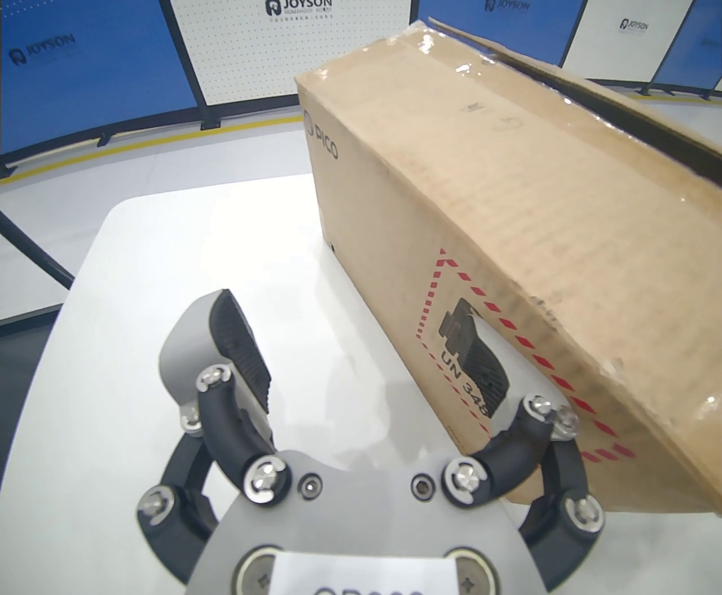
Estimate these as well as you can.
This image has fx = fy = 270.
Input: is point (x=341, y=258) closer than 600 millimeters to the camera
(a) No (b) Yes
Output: b
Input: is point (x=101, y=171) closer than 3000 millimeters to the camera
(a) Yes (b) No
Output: a
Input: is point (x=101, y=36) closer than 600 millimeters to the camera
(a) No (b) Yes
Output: a
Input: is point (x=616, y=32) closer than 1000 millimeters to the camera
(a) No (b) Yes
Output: a
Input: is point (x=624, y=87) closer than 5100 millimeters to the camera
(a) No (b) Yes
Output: b
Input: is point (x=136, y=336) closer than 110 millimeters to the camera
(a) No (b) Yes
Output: a
